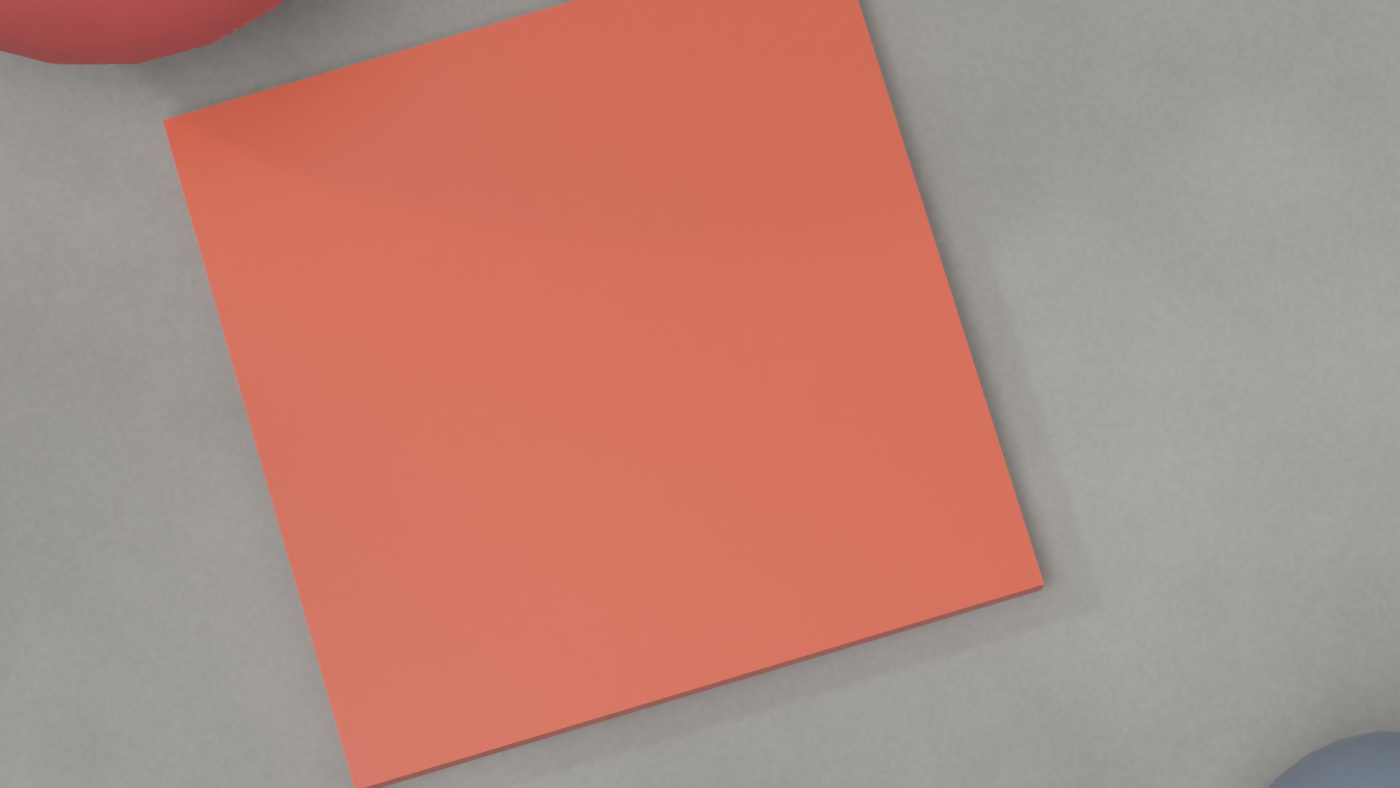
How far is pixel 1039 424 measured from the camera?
1.920 feet

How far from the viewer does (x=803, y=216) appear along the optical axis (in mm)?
586

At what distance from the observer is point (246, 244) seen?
586 millimetres

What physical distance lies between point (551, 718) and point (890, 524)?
4.7cm

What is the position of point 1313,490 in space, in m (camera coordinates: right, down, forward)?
(0.075, 0.012, 0.583)

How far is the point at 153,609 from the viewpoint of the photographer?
58.1 cm

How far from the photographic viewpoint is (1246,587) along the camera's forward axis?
0.581 meters

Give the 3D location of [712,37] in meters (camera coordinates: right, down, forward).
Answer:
(0.002, -0.044, 0.590)

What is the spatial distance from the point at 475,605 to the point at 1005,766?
6.7 centimetres

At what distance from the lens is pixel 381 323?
58.3cm

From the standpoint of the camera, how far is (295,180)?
587 mm

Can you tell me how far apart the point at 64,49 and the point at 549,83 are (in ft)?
0.210

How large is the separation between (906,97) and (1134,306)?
0.039 metres

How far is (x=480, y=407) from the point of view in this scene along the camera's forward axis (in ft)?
1.907

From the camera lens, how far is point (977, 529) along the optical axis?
0.578m

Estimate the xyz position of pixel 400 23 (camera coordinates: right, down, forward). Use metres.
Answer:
(-0.038, -0.046, 0.596)

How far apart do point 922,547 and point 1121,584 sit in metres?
0.025
